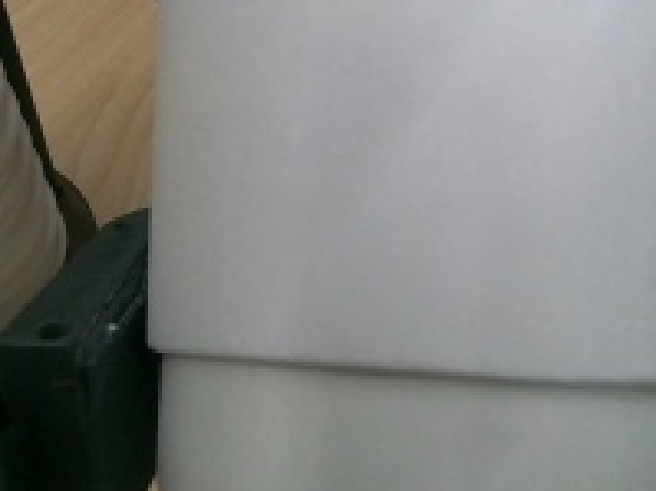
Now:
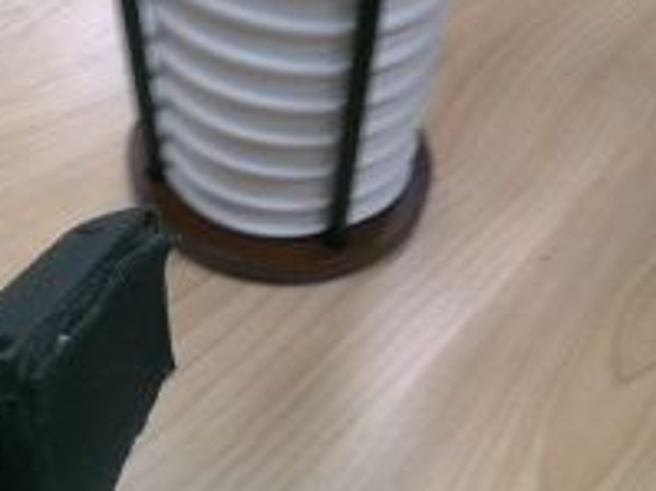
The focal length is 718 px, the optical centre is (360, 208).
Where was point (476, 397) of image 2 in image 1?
hidden
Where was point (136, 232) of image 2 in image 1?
on the gripper
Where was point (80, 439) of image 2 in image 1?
on the gripper
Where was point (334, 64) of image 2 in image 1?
out of view
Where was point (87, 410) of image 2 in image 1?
on the gripper
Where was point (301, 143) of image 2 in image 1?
out of view
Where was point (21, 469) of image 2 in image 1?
on the gripper
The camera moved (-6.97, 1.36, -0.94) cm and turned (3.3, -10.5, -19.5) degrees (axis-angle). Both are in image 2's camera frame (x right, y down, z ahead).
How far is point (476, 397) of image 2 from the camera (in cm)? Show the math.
Same point in image 1: hidden, so can't triangulate
Depth by eye ≈ 21.0 cm
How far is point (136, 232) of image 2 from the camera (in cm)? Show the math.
Same point in image 1: it moves with the camera, so can't triangulate
Depth by eye ≈ 9.1 cm
